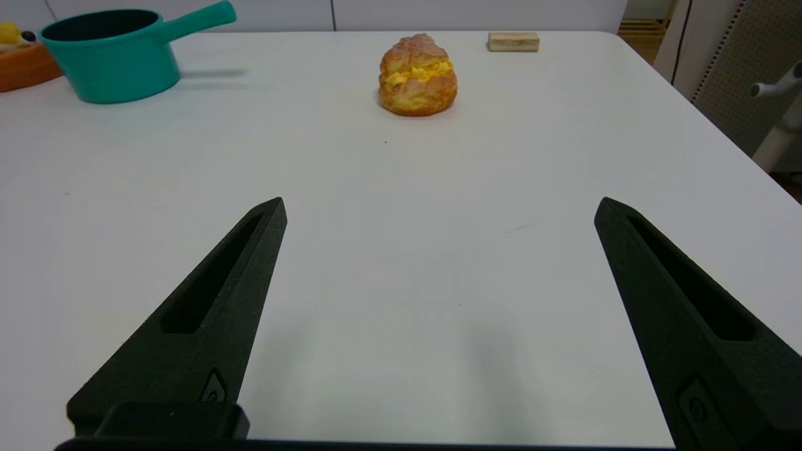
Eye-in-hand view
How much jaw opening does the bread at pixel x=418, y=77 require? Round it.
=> Probably around 7 cm.
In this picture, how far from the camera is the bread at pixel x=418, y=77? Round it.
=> Roughly 36 cm.
